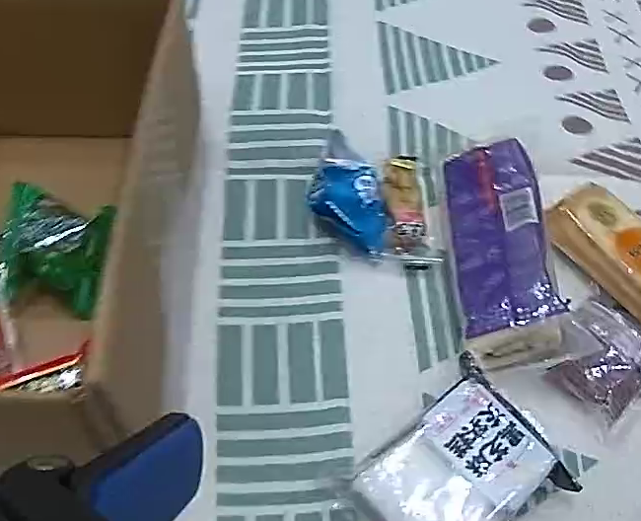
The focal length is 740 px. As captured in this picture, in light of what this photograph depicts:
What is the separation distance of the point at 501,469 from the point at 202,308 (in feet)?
0.492

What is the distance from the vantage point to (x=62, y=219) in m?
0.312

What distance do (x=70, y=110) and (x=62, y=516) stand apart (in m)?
0.321

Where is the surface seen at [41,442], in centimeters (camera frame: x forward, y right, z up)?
(21.2, -8.8, -5.6)

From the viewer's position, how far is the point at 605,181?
1.253 ft

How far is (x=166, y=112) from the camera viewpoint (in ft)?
0.946

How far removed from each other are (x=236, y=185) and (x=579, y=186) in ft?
0.579

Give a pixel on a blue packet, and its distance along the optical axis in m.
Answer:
[346,197], 0.340 m

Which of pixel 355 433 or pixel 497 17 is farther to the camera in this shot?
pixel 497 17

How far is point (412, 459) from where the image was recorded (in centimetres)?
26.7

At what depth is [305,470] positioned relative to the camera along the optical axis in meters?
0.288

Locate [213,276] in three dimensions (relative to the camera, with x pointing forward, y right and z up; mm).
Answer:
(341, -50, -8)

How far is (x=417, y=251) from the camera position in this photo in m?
0.349

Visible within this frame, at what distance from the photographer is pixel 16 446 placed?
21.3 cm

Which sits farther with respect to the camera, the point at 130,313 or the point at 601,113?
the point at 601,113

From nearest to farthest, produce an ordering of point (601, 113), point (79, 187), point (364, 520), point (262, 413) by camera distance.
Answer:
point (364, 520)
point (262, 413)
point (79, 187)
point (601, 113)

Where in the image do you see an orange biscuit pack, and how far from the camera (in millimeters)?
(635, 260), 322 millimeters

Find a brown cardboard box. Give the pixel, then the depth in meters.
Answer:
(137, 138), 0.252 meters

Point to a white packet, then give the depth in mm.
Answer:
(460, 479), 261 mm

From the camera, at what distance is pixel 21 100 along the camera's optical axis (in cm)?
36.1

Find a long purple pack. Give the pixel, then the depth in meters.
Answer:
[498, 257], 0.317 meters

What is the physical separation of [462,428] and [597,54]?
0.297 meters
